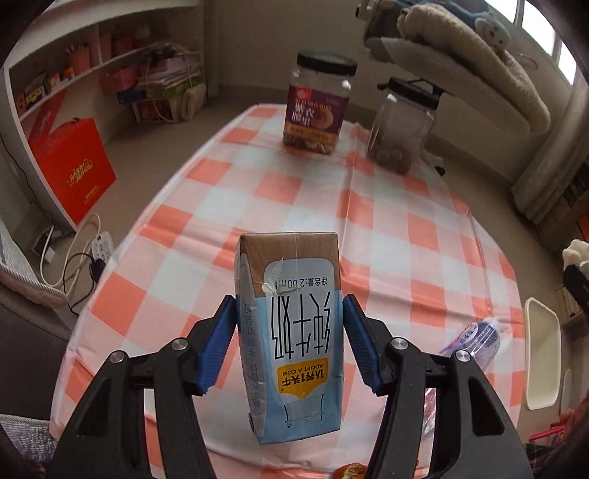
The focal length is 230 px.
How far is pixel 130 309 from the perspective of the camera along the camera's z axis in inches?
7.32

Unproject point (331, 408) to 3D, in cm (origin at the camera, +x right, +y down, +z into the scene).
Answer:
(2.3, 9.0, 9.9)

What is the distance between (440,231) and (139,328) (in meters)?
0.413

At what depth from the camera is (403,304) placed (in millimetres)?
224

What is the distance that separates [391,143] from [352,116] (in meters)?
0.916

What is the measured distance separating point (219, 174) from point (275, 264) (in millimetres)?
258

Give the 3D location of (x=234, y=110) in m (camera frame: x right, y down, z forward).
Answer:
(-0.288, -0.696, 1.016)

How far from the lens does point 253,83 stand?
39.73 inches

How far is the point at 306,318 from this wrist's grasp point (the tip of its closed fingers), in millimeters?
30

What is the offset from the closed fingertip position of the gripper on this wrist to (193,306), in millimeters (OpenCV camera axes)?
(-94, 26, 71)

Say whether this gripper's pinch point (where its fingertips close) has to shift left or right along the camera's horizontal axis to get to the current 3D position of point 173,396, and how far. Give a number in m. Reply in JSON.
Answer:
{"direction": "left", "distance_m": 0.034}

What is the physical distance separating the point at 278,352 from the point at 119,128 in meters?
1.418

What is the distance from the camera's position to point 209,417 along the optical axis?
14.3 cm

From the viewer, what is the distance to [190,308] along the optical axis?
20.0cm

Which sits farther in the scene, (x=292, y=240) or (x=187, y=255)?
(x=187, y=255)

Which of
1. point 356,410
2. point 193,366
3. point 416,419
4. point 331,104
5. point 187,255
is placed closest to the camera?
point 416,419

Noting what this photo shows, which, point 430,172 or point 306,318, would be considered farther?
point 430,172

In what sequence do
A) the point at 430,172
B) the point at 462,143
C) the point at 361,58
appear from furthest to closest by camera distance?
the point at 462,143 > the point at 361,58 > the point at 430,172

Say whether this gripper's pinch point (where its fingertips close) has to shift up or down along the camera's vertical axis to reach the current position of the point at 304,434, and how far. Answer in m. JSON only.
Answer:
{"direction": "down", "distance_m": 0.071}

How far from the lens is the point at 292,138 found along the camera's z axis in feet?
1.172

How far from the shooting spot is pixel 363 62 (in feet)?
2.648

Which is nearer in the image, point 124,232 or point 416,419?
point 416,419

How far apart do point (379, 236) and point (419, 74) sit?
36.1cm

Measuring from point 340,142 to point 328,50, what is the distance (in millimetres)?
858

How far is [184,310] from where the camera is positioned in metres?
0.198

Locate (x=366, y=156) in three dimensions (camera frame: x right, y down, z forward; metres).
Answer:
(0.140, -0.159, 0.376)

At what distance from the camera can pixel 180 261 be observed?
0.226 metres
